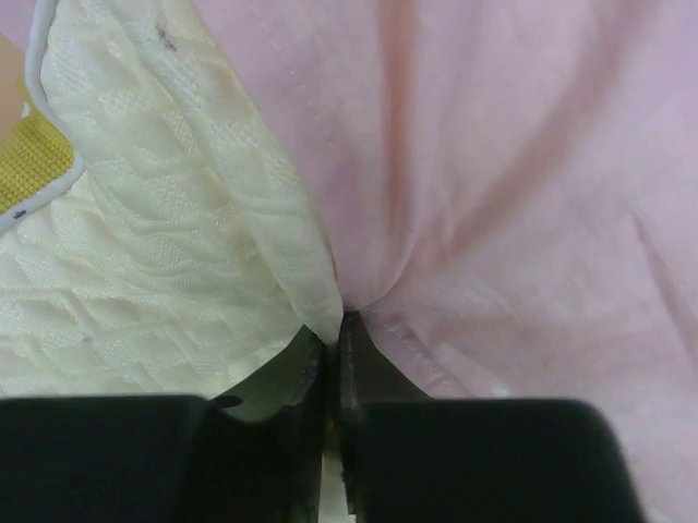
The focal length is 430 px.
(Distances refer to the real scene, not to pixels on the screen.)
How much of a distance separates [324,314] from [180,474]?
0.104 metres

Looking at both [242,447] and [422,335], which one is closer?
[242,447]

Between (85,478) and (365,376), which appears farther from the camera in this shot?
(365,376)

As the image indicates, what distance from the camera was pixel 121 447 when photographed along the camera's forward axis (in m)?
0.032

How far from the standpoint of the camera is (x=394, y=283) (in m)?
0.139

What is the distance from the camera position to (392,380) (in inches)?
3.37

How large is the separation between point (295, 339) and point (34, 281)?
10.6 cm

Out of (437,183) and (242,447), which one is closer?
(242,447)

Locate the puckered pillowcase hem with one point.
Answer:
[354, 262]

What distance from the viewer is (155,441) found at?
3.2 centimetres

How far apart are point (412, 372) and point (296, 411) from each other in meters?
0.087

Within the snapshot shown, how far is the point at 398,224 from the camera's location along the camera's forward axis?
13.5 centimetres

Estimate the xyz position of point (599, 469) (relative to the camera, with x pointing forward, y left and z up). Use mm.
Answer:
(31, -18, -15)

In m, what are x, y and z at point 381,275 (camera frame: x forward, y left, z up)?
(0.138, -0.010, -0.005)

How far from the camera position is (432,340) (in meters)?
0.146

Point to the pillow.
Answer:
(142, 251)

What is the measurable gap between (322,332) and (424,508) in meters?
0.092

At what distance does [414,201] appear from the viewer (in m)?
0.133

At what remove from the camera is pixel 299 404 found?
7.0 cm
